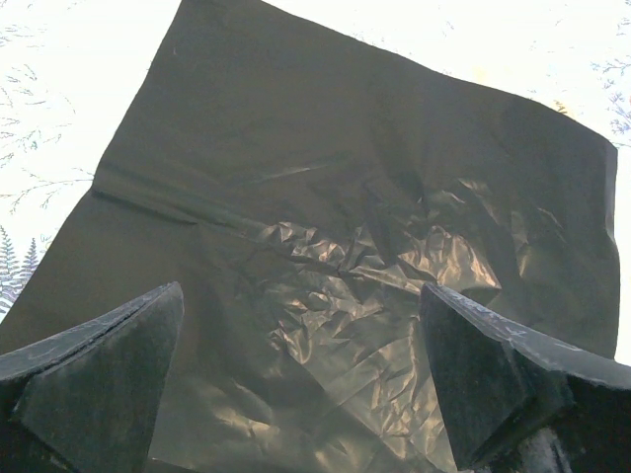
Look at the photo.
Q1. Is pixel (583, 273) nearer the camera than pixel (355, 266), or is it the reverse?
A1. pixel (355, 266)

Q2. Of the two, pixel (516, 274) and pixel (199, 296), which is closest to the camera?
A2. pixel (199, 296)

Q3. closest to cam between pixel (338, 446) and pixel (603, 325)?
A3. pixel (338, 446)

